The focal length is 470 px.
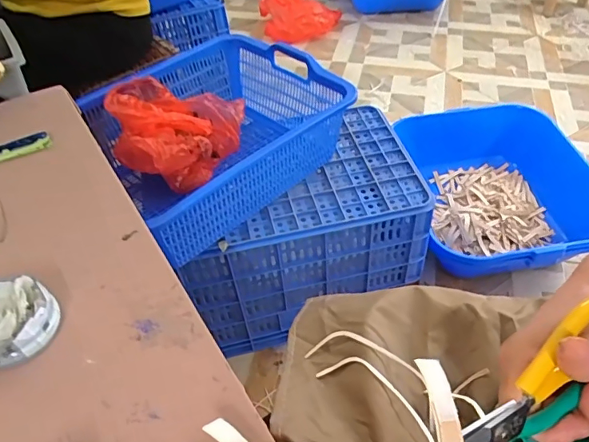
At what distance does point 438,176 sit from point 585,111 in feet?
2.466

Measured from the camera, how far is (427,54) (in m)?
2.153

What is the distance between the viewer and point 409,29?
2310mm

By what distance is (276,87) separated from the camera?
1.116 metres

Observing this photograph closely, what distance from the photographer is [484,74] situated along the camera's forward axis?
6.508 feet

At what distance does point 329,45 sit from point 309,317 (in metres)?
1.936

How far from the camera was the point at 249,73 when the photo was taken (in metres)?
1.141

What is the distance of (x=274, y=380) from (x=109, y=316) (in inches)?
30.02

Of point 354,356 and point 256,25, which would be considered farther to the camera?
point 256,25

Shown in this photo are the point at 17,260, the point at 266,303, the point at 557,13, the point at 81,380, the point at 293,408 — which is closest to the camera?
the point at 81,380

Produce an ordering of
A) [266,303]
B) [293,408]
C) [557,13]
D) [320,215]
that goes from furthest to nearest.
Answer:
[557,13]
[266,303]
[320,215]
[293,408]

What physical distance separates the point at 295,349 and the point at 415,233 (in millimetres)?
571

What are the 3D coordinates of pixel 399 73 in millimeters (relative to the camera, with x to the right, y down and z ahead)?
(456, -625, 2034)

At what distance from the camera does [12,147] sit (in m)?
0.574

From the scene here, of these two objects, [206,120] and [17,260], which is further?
[206,120]

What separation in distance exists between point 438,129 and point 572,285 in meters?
1.242

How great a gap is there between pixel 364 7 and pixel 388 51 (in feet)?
1.407

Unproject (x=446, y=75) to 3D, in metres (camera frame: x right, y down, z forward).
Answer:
(0.649, -0.613, 2.004)

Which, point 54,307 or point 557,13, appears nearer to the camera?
point 54,307

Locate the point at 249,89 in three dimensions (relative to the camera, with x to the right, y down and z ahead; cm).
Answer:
(-10.0, -30.7, 115.8)

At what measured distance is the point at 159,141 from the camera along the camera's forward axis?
2.906ft

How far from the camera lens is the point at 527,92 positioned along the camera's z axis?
188.1 cm

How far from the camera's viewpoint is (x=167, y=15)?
164.5cm
